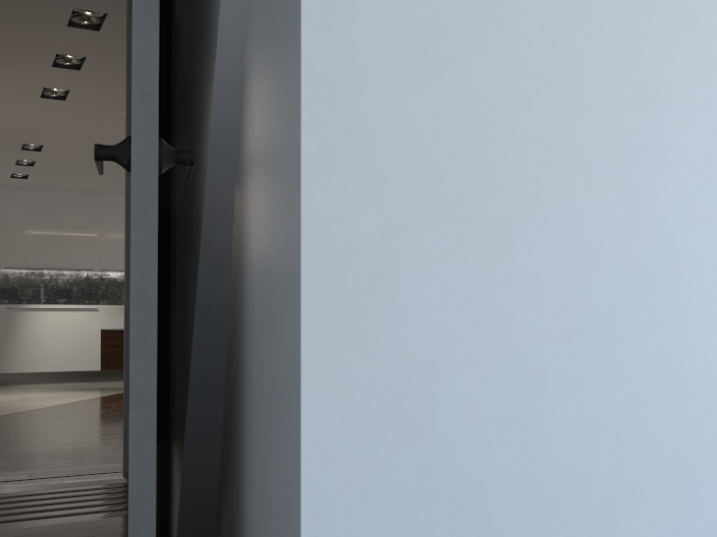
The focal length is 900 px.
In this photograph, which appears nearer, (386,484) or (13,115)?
(386,484)

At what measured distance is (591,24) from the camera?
104 cm

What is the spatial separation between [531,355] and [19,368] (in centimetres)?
1182

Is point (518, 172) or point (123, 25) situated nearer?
point (518, 172)

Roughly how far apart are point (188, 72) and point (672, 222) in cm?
131

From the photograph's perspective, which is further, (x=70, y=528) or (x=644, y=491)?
(x=70, y=528)

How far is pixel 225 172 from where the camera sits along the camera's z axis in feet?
5.72

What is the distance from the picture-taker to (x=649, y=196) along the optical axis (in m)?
1.04

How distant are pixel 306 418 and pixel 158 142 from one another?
0.72 meters

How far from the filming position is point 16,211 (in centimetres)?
1238

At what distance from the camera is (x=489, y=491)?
3.20ft

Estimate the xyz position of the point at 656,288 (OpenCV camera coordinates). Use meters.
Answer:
(0.36, 0.02, 1.04)

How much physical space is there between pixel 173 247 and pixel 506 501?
5.16 ft

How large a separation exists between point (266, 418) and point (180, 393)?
3.19 feet

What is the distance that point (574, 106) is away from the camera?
1.03 m

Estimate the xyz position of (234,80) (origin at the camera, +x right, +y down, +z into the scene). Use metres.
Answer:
(-0.21, -0.33, 1.65)

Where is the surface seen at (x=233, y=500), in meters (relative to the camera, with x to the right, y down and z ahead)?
(-0.23, 0.44, 1.75)

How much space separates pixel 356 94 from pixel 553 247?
28 cm

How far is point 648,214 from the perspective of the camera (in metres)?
1.04

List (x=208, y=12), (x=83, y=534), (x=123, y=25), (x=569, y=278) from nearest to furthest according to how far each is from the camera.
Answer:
(x=569, y=278) → (x=208, y=12) → (x=83, y=534) → (x=123, y=25)

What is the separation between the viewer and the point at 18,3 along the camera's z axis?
17.8 ft

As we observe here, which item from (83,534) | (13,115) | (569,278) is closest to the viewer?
(569,278)

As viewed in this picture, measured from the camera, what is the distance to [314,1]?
0.96 meters
